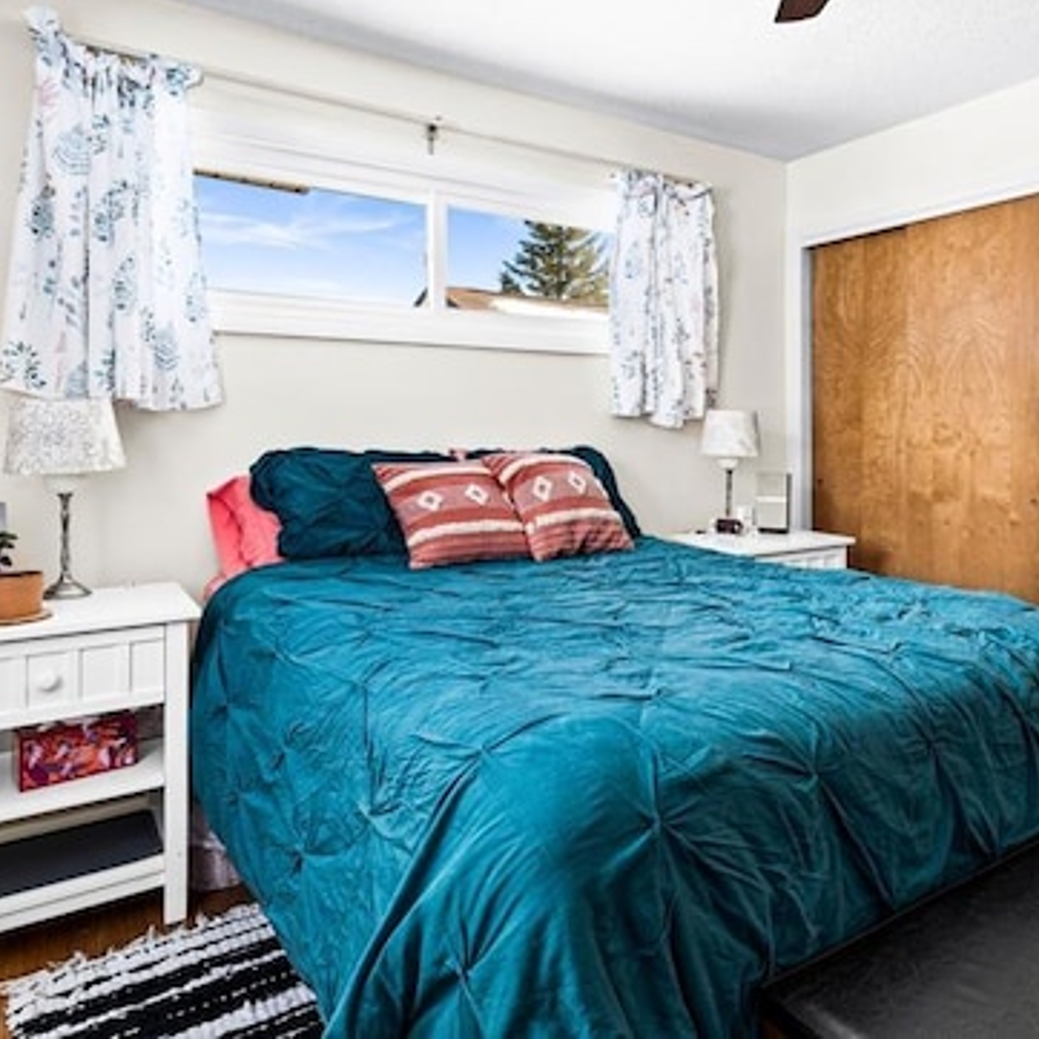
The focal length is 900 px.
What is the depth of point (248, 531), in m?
2.650
